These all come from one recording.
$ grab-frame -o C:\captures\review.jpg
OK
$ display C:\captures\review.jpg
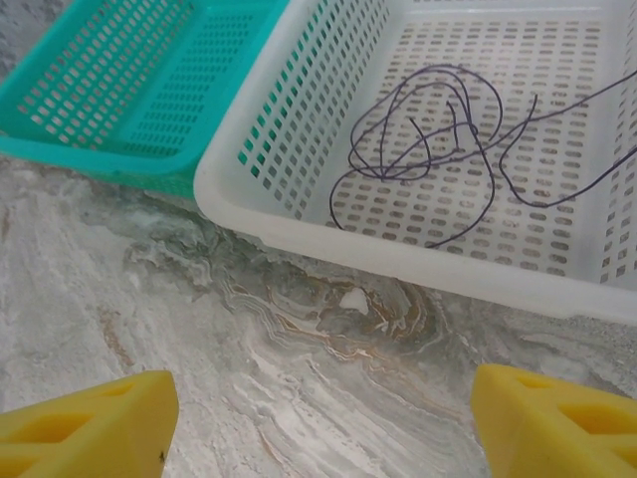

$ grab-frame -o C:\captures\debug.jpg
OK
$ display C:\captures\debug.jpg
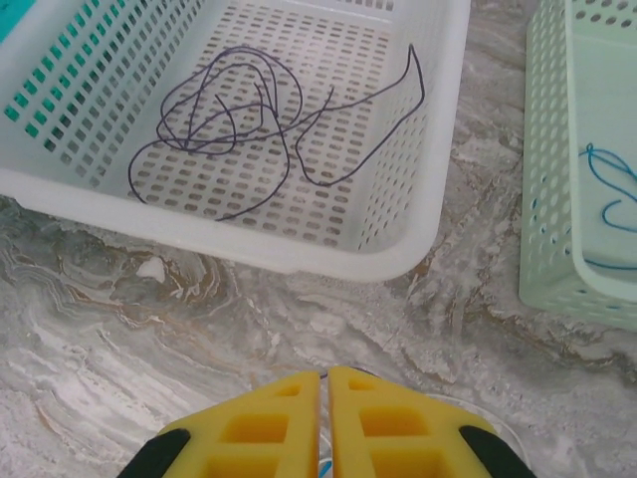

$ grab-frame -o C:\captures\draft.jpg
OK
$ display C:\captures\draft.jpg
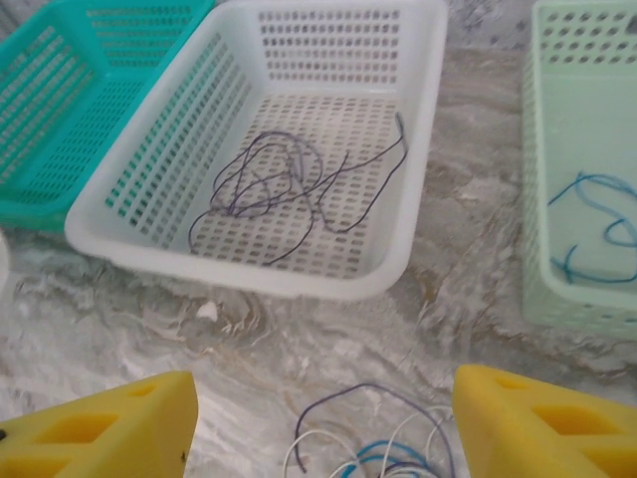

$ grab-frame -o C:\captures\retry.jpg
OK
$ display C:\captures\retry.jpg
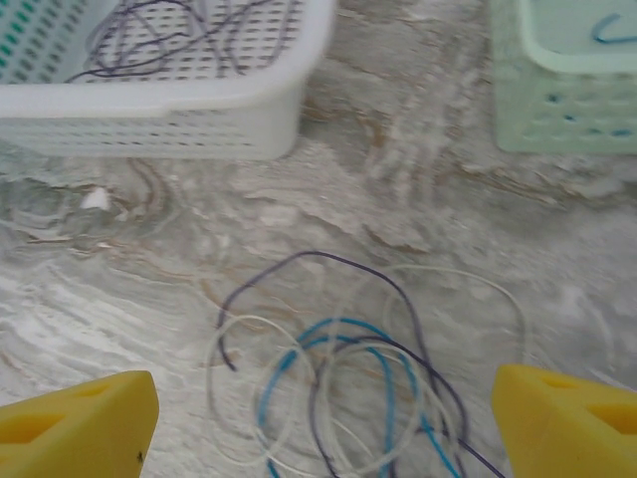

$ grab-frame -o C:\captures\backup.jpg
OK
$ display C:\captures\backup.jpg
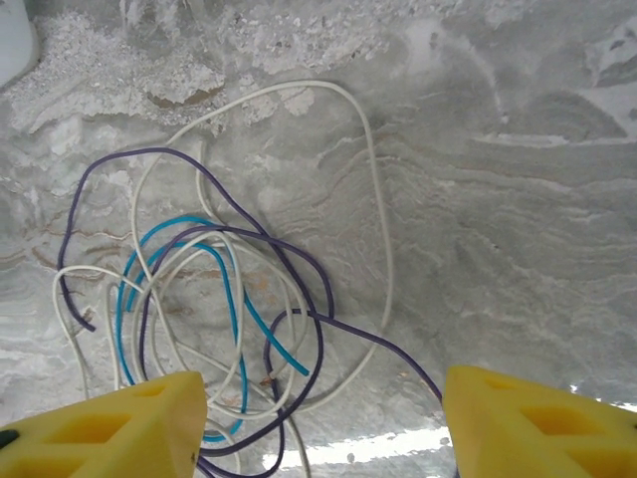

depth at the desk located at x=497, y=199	11.7 cm
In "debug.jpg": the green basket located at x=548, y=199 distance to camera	26.4 cm
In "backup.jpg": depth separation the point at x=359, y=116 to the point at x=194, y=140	2.6 cm
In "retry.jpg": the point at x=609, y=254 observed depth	20.8 cm
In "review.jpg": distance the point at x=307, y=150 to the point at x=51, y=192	32.1 cm
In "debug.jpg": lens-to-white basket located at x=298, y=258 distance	18.0 cm
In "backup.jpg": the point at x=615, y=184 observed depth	10.6 cm
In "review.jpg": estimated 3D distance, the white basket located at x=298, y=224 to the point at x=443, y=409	14.5 cm
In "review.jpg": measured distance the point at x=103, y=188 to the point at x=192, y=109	12.7 cm
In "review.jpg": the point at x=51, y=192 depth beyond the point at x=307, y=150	13.0 cm
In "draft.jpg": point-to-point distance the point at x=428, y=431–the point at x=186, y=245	27.6 cm
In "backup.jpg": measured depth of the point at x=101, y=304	18.0 cm
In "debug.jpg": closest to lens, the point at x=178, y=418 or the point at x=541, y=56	The point at x=178, y=418
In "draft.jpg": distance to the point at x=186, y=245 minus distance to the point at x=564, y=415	32.2 cm
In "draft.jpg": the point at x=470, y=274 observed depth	33.6 cm
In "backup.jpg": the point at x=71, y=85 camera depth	18.7 cm
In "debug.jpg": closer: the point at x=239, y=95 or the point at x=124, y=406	The point at x=124, y=406
